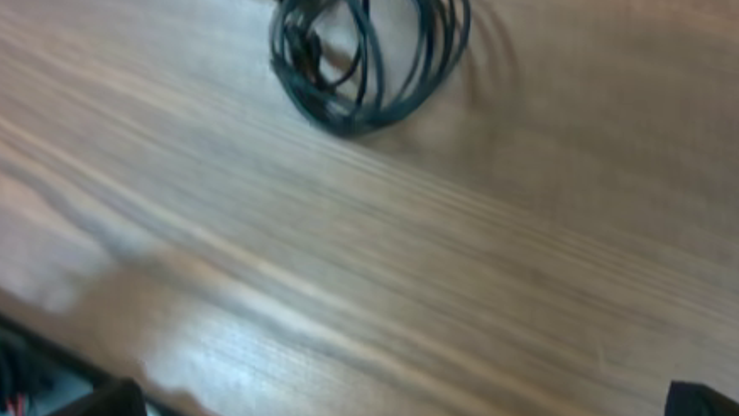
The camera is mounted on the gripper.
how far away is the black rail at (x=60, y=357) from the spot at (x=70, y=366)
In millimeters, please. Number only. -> 13
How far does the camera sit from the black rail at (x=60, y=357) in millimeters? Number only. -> 429
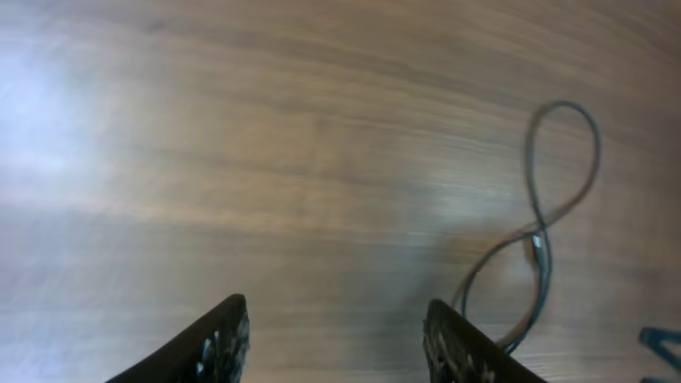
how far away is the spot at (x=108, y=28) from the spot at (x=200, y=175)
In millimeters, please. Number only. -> 119
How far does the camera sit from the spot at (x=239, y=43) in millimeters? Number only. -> 269
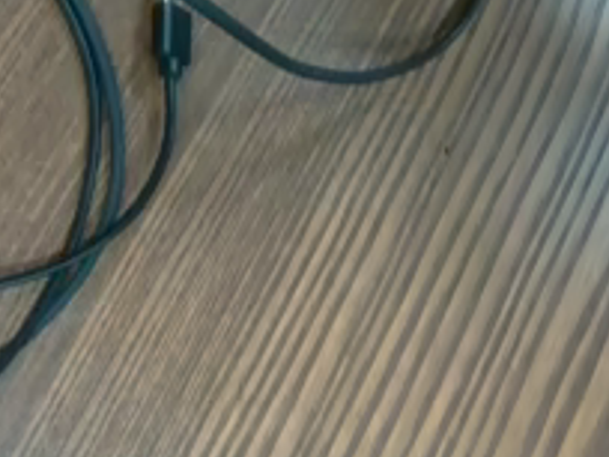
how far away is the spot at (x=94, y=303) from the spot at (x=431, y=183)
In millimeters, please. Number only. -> 118
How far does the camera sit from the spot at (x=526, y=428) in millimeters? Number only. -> 339
